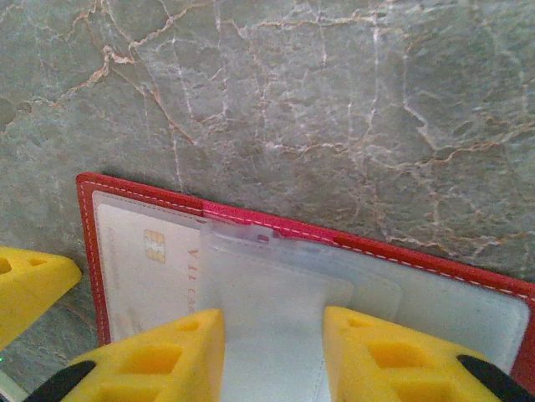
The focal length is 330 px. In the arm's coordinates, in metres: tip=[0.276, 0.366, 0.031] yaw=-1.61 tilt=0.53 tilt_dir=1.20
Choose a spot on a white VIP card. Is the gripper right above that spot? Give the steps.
White VIP card: at (149, 243)
Where the gripper would land: (279, 312)
Error right in the picture ≈ -0.050 m
Error up in the picture ≈ 0.012 m
Picture right, in the arm's axes = (cos(yaw), sin(yaw)) = (cos(-1.61), sin(-1.61)) = (-0.039, -0.999)
Picture up, in the arm's axes = (-sin(yaw), cos(yaw)) = (0.999, -0.039)
Move = error right * picture right + error up * picture up = -0.050 * (-0.039, -0.999) + 0.012 * (0.999, -0.039) = (0.014, 0.049) m
Target = tip + move = (0.276, 0.366) + (0.014, 0.049) = (0.290, 0.415) m
Length of the move = sqrt(0.014^2 + 0.049^2) = 0.051 m
Lined up (within 0.02 m)? 0.051 >= 0.02, so no
